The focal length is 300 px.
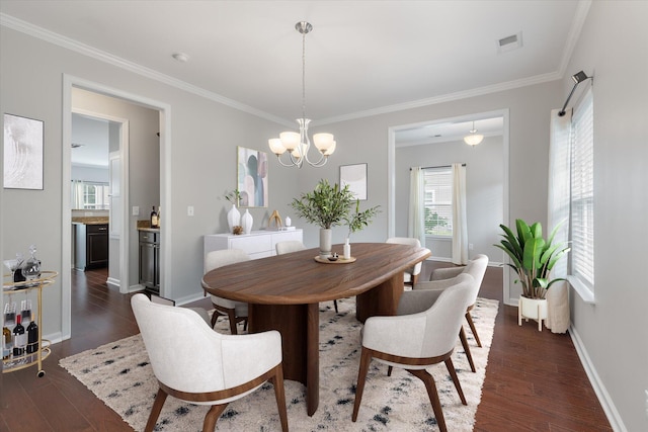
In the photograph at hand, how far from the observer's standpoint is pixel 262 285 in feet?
5.27

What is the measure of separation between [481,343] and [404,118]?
3199 millimetres

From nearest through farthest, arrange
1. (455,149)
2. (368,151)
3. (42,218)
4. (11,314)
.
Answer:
1. (11,314)
2. (42,218)
3. (368,151)
4. (455,149)

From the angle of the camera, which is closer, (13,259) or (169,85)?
(13,259)

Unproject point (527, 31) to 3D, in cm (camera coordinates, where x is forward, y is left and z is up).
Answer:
(266, -178, 162)

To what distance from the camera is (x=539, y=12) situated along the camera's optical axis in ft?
7.86

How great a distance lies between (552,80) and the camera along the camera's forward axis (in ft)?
11.5

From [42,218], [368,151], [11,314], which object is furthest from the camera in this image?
[368,151]

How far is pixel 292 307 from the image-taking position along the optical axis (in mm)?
1895

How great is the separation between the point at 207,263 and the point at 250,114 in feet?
9.55

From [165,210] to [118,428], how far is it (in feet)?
7.98

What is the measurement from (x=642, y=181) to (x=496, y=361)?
1.58m

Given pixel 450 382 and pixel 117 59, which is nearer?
pixel 450 382

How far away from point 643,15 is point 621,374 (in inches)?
69.1

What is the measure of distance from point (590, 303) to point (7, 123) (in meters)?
4.61

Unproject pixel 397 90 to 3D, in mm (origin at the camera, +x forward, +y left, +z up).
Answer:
(3980, -965, 1651)

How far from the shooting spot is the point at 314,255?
268 cm

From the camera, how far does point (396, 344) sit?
1.50 metres

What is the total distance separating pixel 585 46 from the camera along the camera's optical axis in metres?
2.40

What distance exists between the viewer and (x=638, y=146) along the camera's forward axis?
1.44 m

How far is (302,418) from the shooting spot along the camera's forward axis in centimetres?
165

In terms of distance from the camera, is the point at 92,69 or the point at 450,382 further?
the point at 92,69

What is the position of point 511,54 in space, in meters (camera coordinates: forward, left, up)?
(3.05, -1.89, 1.63)
